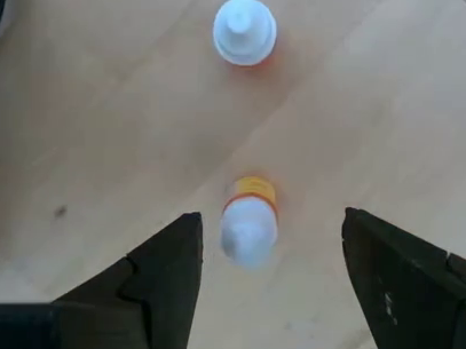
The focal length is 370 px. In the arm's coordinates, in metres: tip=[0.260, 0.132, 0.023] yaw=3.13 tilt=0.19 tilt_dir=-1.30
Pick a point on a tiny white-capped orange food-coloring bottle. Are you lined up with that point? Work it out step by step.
Tiny white-capped orange food-coloring bottle: at (250, 220)
Going straight down, the gripper lands at: (269, 219)
Gap right in the image ≈ -0.006 m
Gap up in the image ≈ 0.001 m
Image right, in the arm's axes = (cos(yaw), sin(yaw)) = (cos(3.13), sin(3.13)) = (-1.000, 0.012)
Image up, in the arm's axes = (-sin(yaw), cos(yaw)) = (-0.012, -1.000)
Move = gap right * image right + gap up * image up = -0.006 * (-1.000, 0.012) + 0.001 * (-0.012, -1.000) = (0.006, -0.001) m
New position = tip + move = (0.260, 0.132) + (0.006, -0.001) = (0.266, 0.131) m
Length of the move = sqrt(0.006^2 + (-0.001)^2) = 0.006 m
Lined up (within 0.02 m)? 0.006 < 0.02, so yes
